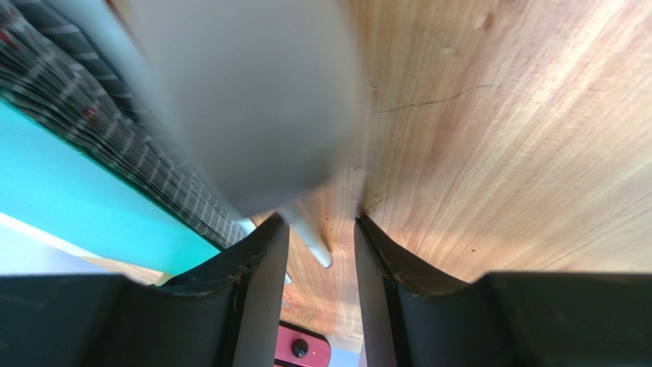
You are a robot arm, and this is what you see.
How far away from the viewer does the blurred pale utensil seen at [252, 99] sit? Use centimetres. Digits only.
8.9

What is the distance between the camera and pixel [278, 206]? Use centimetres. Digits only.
14.5

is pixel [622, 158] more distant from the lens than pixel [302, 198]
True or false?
False.

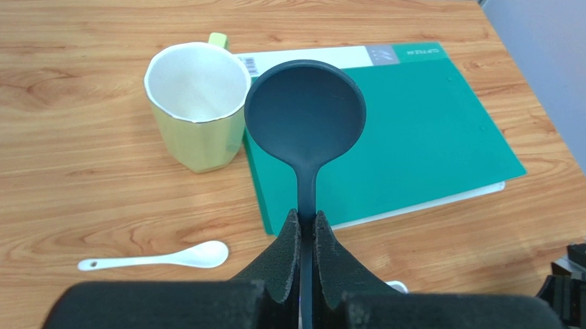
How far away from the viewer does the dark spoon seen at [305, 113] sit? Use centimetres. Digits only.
12.6

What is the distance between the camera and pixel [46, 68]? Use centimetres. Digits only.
39.7

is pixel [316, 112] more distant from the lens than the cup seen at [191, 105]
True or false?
False.

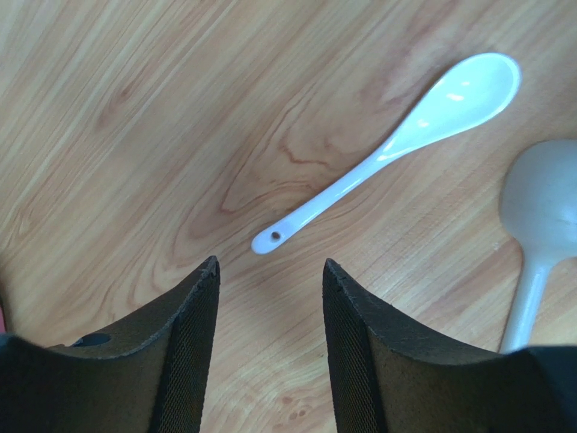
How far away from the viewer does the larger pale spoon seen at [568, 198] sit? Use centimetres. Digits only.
14.6

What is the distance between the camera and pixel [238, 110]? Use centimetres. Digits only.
17.1

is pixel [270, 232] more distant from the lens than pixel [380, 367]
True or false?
True.

